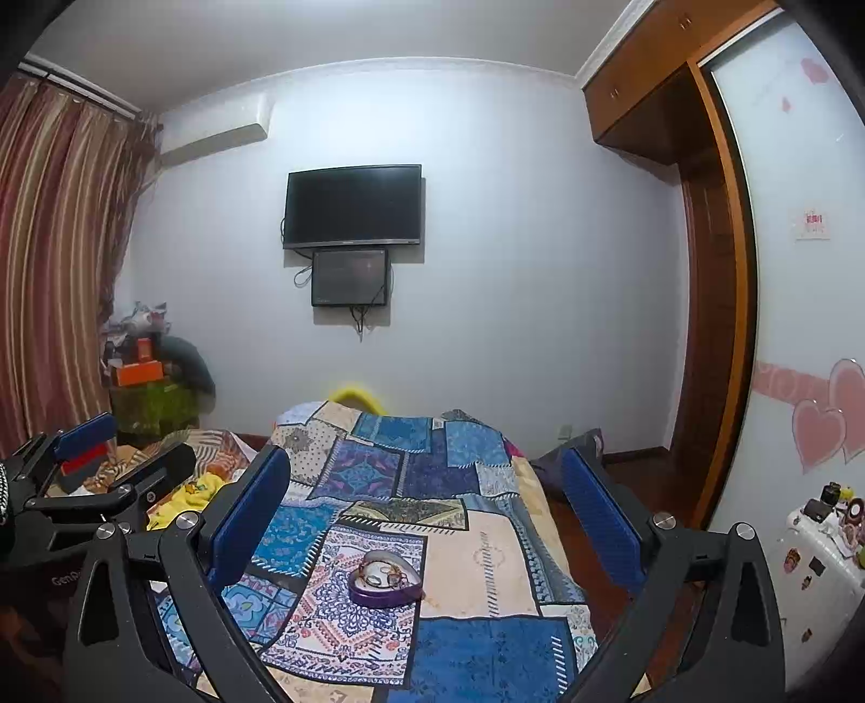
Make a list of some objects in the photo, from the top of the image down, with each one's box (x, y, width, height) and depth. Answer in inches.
white air conditioner: [161, 93, 111, 74], 53.2 in
black television: [283, 164, 139, 85], 60.3 in
small black monitor: [311, 249, 78, 58], 62.6 in
patchwork bedspread: [157, 402, 440, 301], 12.8 in
dark grey pillow: [530, 428, 74, 72], 60.8 in

